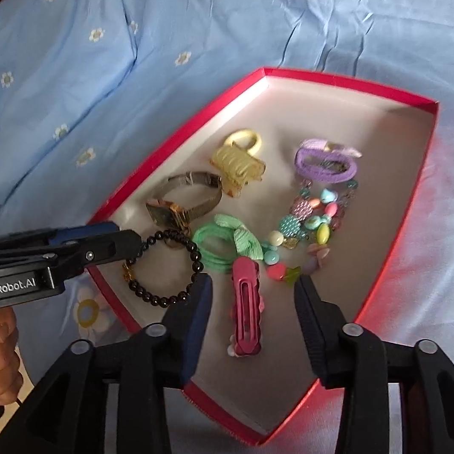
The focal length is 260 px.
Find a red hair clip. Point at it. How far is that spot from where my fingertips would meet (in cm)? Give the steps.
Where the fingertips would meet: at (252, 284), depth ≈ 12.9 cm
Red hair clip: at (248, 306), depth ≈ 13.9 cm
Forward = object depth - fingertip depth = 13.9 - 12.9 = 1.0 cm
Right of the fingertips ≈ -0.2 cm
Down from the fingertips ≈ 1.6 cm
Distance = √(forward² + right² + down²) = √(1.0² + (-0.2)² + 1.6²) = 1.9 cm
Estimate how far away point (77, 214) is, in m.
0.296
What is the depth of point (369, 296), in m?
0.109
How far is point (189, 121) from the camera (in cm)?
24.7
